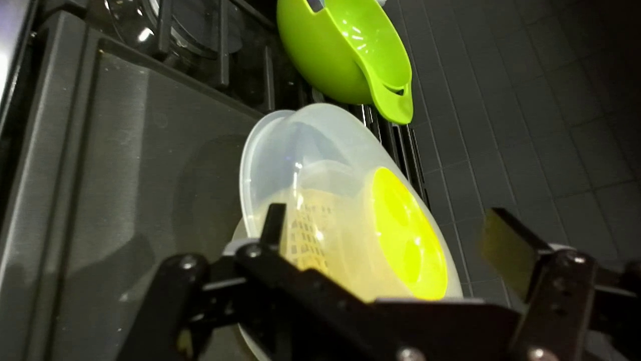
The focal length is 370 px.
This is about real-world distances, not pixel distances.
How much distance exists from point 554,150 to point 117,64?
1.834 ft

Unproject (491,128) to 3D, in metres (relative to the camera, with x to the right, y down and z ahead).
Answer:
(0.278, -0.085, 0.600)

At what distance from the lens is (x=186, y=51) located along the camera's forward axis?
351mm

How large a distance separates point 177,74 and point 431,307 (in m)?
0.272

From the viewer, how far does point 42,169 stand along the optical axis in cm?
20.1

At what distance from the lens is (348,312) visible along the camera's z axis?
0.272ft

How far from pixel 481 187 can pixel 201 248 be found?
1.531 ft

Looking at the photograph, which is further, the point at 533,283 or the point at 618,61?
the point at 618,61

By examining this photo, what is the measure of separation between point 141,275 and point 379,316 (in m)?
0.200

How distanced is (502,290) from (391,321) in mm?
529

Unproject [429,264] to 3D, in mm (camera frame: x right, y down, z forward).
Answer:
(77, 59, 259)

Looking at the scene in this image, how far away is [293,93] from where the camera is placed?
43.3 cm

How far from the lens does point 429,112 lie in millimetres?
675

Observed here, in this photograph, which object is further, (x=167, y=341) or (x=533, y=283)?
(x=533, y=283)

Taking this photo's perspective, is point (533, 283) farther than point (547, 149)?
No

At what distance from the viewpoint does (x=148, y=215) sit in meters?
0.247

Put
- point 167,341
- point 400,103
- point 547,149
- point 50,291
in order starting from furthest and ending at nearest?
point 547,149 → point 400,103 → point 50,291 → point 167,341

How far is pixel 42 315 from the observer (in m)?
0.183

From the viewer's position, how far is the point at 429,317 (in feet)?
0.299

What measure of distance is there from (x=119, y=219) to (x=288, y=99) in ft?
0.789

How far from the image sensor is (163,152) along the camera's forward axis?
270mm

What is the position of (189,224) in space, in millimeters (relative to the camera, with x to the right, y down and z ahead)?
(-97, 32, 270)

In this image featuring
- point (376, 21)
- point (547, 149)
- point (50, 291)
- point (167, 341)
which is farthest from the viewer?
point (547, 149)
